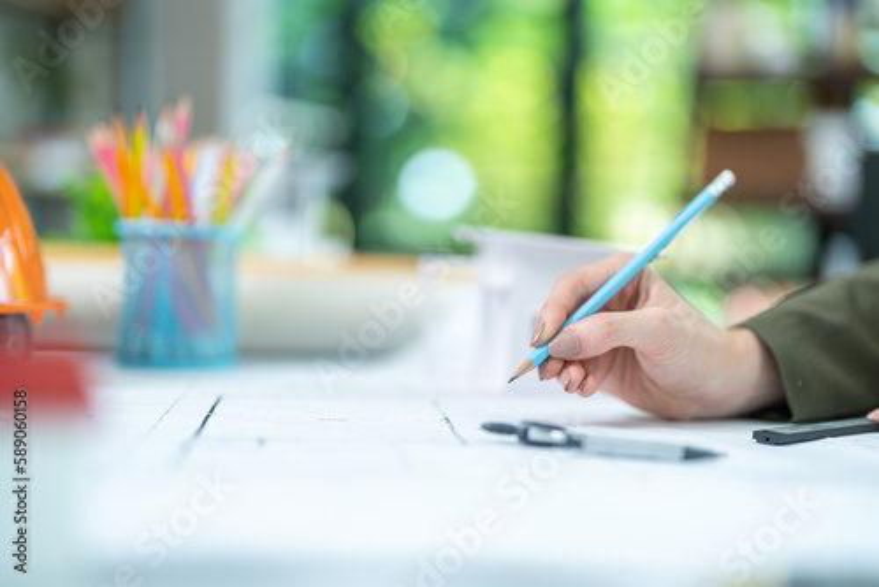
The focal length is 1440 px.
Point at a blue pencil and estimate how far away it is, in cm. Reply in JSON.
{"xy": [635, 264], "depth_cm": 80.0}
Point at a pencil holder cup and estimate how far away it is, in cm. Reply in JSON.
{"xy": [178, 294], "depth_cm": 99.2}
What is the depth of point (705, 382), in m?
0.835
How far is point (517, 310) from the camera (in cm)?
96.6
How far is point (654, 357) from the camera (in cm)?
80.9
